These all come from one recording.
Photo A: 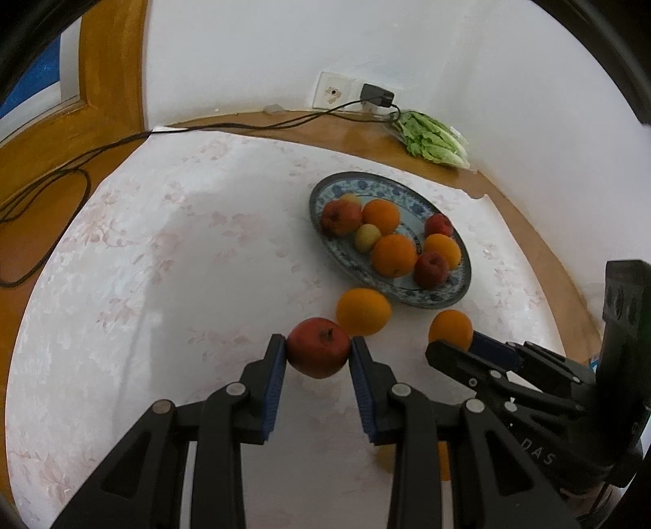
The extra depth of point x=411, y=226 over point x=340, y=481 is 14.5 centimetres.
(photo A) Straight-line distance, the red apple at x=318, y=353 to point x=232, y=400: 4.4 centimetres.
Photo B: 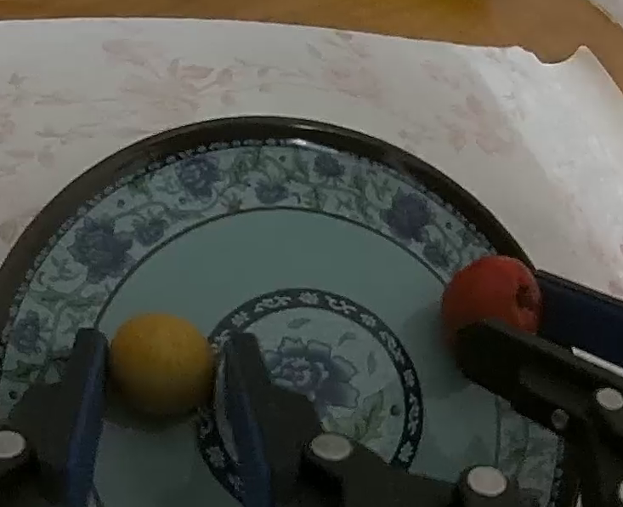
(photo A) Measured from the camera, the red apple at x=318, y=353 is 10.3 centimetres away.
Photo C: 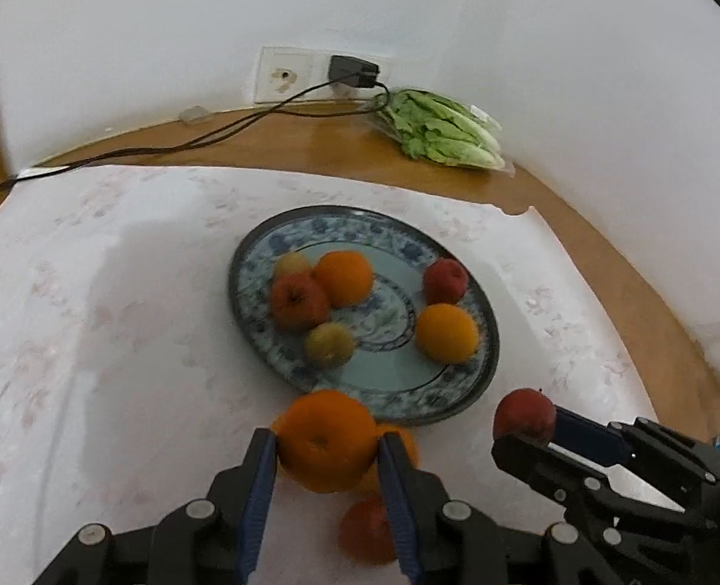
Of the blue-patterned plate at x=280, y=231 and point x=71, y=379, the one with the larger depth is the blue-patterned plate at x=280, y=231.
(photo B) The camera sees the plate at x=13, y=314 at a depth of 10.9 centimetres.
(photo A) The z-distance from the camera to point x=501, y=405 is 7.9 centimetres.
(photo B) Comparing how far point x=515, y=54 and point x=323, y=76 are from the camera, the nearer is point x=323, y=76.
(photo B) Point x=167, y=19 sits 21.8 centimetres from the camera.
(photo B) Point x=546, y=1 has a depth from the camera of 40.8 centimetres.
